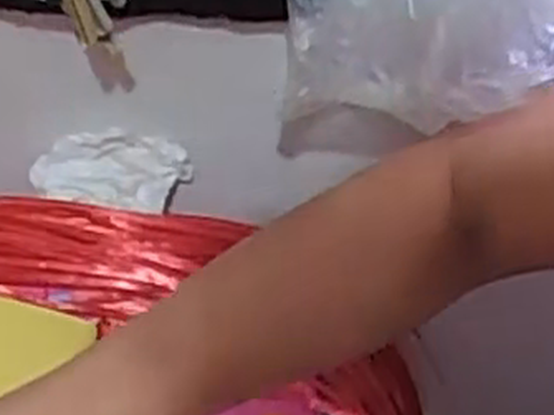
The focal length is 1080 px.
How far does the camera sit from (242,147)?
1.854 feet

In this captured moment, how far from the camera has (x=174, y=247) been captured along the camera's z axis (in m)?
0.55

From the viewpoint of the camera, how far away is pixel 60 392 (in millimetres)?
364

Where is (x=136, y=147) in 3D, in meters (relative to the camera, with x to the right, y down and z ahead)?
(-0.074, -0.031, 0.561)

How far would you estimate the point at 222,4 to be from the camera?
1.631ft

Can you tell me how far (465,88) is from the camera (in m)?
0.42

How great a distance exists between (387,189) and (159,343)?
4.18 inches

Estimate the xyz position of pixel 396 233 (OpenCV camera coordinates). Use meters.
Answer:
(0.041, 0.009, 0.394)

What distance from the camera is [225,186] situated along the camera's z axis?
587mm

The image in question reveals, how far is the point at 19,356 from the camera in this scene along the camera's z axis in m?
0.51

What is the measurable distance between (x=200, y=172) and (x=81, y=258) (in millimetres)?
85

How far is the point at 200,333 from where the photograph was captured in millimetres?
378

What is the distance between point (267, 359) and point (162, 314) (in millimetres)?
42

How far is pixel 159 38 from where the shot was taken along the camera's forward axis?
0.51m

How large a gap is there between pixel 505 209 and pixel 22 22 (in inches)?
10.06

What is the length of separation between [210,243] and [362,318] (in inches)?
6.53

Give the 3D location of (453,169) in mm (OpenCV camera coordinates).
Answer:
(63, -14, 406)
